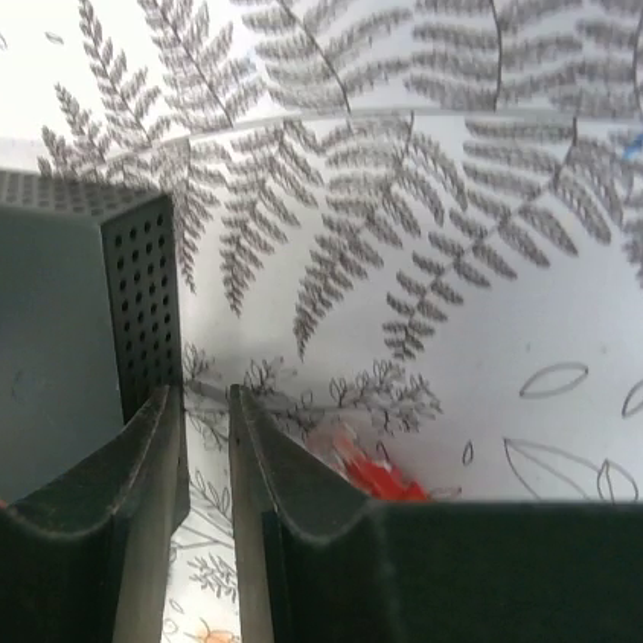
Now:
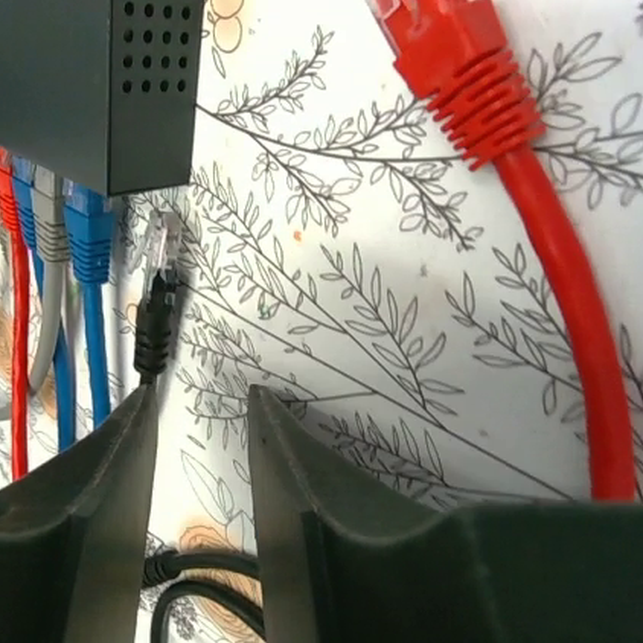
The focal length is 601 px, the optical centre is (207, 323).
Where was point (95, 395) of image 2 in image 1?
hidden
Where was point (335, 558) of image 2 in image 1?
on the gripper
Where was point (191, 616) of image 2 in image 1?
out of view
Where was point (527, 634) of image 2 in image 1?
on the gripper
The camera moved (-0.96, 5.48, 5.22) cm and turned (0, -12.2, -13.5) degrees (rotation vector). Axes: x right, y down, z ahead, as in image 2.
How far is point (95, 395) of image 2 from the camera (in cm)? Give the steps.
Match in image 1: hidden, so can't triangulate
Estimated depth ~ 19.3 cm
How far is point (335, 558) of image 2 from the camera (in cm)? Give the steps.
Match in image 1: it moves with the camera, so can't triangulate
Estimated depth ~ 4.5 cm
